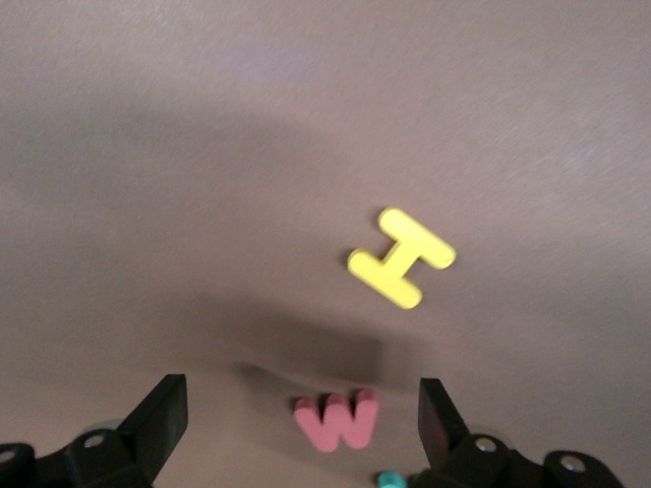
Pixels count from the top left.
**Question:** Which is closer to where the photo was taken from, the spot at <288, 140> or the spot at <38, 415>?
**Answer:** spot at <288, 140>

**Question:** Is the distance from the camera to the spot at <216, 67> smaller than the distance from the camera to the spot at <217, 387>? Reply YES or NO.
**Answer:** YES

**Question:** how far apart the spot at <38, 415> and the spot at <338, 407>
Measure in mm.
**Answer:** 146

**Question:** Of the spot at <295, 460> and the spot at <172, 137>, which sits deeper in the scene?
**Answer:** spot at <295, 460>

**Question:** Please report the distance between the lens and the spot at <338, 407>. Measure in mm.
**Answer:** 167

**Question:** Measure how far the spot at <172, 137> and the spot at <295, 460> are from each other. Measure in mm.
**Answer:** 153

